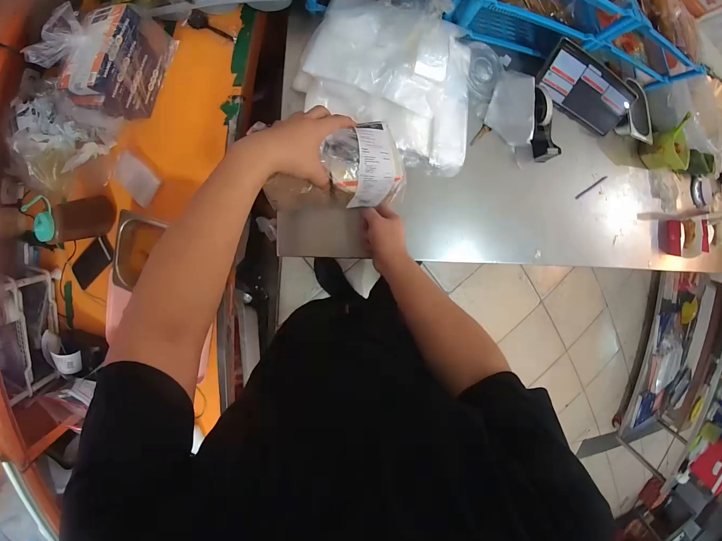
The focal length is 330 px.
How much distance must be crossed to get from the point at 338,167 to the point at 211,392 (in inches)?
22.21

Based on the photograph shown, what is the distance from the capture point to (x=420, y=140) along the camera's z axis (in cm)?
57.5

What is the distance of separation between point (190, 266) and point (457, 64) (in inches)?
24.29

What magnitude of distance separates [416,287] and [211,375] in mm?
492

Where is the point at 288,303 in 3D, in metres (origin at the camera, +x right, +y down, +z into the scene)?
(-0.337, 0.156, 1.507)

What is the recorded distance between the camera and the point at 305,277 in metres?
1.53

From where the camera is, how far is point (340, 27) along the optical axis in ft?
1.58

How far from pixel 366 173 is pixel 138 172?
0.51m

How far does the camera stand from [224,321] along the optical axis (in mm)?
670

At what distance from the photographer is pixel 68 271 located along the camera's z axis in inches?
24.96

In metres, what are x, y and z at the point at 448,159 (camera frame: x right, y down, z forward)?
(0.175, -0.215, 0.607)

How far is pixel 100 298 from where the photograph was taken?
0.64 meters

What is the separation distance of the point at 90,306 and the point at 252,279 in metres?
0.81

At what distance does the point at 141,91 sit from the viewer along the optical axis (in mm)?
502

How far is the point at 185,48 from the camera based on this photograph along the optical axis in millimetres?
542

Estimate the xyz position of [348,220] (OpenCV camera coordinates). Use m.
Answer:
(-0.024, -0.096, 0.625)

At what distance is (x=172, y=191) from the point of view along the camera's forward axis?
59.5 cm
